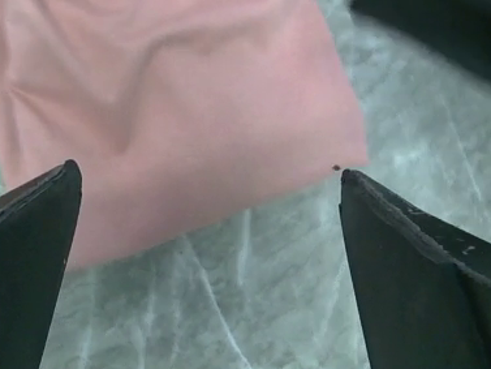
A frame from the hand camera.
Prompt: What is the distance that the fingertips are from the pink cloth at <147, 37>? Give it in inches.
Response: About 4.7 in from the pink cloth at <147, 37>.

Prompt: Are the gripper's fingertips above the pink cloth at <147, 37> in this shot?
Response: No.

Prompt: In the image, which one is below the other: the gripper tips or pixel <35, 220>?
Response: Pixel <35, 220> appears below the gripper tips in the image.

